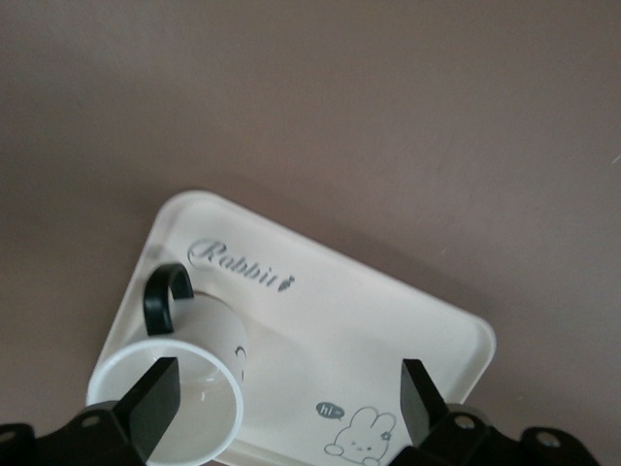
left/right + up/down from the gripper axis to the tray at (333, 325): Right: 27 millimeters / down: 27 millimeters
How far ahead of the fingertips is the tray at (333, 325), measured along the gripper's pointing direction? ~154 millimeters
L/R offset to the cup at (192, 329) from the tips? Left: 69 millimeters
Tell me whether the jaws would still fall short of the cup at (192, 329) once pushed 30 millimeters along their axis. Yes
